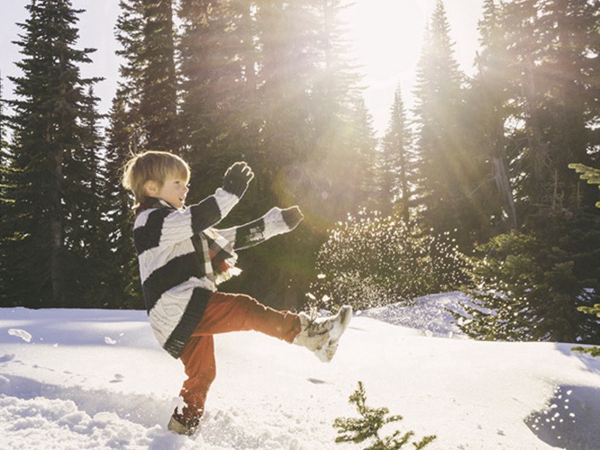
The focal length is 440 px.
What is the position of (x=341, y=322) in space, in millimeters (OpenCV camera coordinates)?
(272, 634, 2829)

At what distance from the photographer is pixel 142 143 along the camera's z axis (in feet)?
56.7

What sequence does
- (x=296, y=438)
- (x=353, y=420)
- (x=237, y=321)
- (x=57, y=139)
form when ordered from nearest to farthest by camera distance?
(x=353, y=420), (x=296, y=438), (x=237, y=321), (x=57, y=139)

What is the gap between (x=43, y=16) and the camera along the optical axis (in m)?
17.7

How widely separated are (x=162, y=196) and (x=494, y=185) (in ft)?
49.8

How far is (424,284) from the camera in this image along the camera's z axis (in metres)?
16.2

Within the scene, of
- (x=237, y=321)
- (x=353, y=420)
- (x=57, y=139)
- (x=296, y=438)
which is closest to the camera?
(x=353, y=420)

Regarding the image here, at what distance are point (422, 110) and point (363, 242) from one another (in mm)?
15199

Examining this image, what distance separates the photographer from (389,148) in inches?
1564

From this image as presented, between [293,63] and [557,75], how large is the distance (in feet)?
27.0

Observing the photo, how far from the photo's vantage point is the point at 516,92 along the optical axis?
46.7ft

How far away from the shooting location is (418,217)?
18627 mm

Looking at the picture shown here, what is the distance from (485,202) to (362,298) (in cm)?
616

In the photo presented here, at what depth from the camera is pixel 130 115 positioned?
1898 centimetres

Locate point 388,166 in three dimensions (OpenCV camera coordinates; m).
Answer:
(7.60, -5.02, 37.68)

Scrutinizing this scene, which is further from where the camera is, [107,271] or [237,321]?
[107,271]

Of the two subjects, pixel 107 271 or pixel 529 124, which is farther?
pixel 107 271

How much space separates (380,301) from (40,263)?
41.1 feet

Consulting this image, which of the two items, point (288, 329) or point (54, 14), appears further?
point (54, 14)

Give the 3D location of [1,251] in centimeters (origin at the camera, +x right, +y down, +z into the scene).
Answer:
(-1213, 110, 1830)

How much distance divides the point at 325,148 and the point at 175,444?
13606 mm

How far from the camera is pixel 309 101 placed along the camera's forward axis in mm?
15133

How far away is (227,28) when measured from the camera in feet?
50.1
